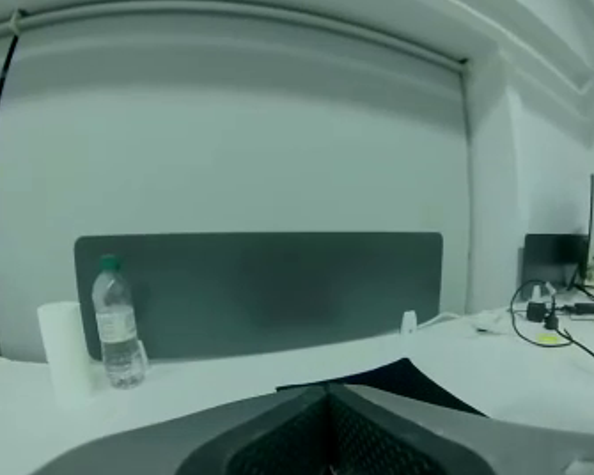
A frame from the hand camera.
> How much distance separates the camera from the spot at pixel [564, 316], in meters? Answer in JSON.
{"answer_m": 0.564}
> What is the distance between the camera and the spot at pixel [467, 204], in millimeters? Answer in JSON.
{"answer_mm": 978}
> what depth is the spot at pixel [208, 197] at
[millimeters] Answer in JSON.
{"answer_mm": 741}
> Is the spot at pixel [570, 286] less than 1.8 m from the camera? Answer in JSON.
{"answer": true}
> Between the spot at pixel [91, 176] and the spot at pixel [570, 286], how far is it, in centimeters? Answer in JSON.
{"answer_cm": 184.7}
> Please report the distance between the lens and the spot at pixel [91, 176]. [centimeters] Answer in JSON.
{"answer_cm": 66.4}
